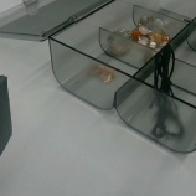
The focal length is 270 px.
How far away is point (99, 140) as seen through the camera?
185 millimetres

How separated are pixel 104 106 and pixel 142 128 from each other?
32 mm

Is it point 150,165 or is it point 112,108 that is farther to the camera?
point 112,108

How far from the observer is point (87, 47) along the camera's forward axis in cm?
23.8

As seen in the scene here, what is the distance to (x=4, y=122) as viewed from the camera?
0.310 feet

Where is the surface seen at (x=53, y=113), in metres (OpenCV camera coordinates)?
(-0.033, 0.012, 0.201)

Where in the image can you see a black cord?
(166,119)

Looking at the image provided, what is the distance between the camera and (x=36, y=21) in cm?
28.9

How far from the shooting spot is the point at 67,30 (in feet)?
0.676

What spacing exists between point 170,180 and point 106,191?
4.0 cm

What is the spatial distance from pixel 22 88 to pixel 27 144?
5.7cm

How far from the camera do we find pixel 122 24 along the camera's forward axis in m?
0.269

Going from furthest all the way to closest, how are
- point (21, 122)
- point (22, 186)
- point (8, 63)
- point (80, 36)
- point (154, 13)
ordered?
point (154, 13)
point (8, 63)
point (80, 36)
point (21, 122)
point (22, 186)

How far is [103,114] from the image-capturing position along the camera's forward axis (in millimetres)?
201

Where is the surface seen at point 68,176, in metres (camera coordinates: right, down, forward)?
(-0.018, 0.048, 0.164)

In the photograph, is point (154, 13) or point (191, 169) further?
point (154, 13)

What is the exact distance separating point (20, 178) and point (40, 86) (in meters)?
0.084

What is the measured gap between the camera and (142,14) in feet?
0.896
